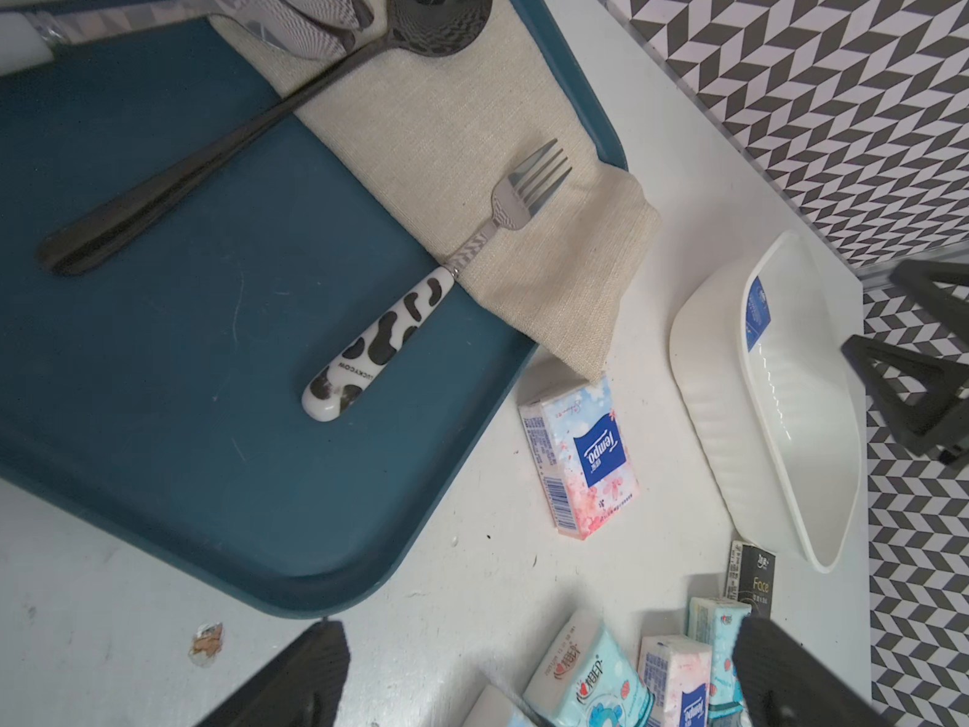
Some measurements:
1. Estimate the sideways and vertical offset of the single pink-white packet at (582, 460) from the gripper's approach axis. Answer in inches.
It's 1.5 inches right and 2.0 inches down in the gripper's frame.
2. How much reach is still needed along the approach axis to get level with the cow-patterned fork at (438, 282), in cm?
12.9 centimeters.
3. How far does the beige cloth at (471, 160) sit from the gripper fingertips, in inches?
Approximately 7.7 inches.
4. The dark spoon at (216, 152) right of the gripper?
nope
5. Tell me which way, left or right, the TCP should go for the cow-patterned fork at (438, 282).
Left.
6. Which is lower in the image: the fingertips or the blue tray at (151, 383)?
In the image, the fingertips appear lower than the blue tray at (151, 383).
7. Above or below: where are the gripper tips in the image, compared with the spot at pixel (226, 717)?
The gripper tips appear above the spot at pixel (226, 717) in the image.
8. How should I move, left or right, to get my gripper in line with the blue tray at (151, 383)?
I'd say left.
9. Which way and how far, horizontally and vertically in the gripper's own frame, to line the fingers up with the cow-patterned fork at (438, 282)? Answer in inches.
The sideways and vertical offset from the gripper's axis to the cow-patterned fork at (438, 282) is 1.3 inches left and 1.7 inches up.
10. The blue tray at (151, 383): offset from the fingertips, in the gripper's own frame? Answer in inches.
In the end effector's own frame, reaching the blue tray at (151, 383) takes a move of 4.8 inches left, 1.1 inches up and 2.5 inches forward.
